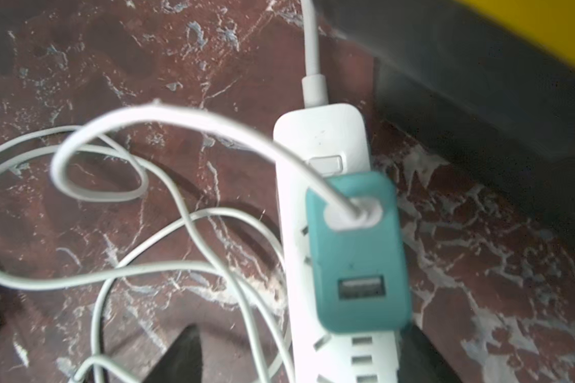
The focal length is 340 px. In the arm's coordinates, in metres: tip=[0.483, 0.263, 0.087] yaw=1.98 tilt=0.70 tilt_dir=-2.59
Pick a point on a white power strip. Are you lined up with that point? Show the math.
White power strip: at (339, 374)
Going straight down, the gripper lands at: (312, 308)
Error right in the image ~ 0.010 m
Error up in the image ~ -0.022 m
Image right, in the arm's axes = (cos(yaw), sin(yaw)) = (cos(1.98), sin(1.98)) = (-0.398, 0.917)
Image up, in the arm's axes = (-sin(yaw), cos(yaw)) = (-0.917, -0.398)
Move = error right * image right + error up * image up = 0.010 * (-0.398, 0.917) + (-0.022) * (-0.917, -0.398) = (0.016, 0.018) m
New position = tip + move = (0.483, 0.263) + (0.016, 0.018) = (0.499, 0.281) m
Distance to move = sqrt(0.016**2 + 0.018**2) = 0.024 m
Lined up (within 0.02 m)? 0.024 >= 0.02, so no
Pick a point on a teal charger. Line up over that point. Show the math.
Teal charger: at (358, 258)
Going straight down, the gripper lands at: (312, 308)
Error right in the image ~ 0.016 m
Error up in the image ~ 0.021 m
Image right, in the arm's axes = (cos(yaw), sin(yaw)) = (cos(1.98), sin(1.98)) = (-0.398, 0.917)
Image up, in the arm's axes = (-sin(yaw), cos(yaw)) = (-0.917, -0.398)
Move = error right * image right + error up * image up = 0.016 * (-0.398, 0.917) + 0.021 * (-0.917, -0.398) = (-0.026, 0.006) m
New position = tip + move = (0.483, 0.263) + (-0.026, 0.006) = (0.457, 0.269) m
Distance to move = sqrt((-0.026)**2 + 0.006**2) = 0.027 m
Lined up already (within 0.02 m)? 0.027 >= 0.02, so no
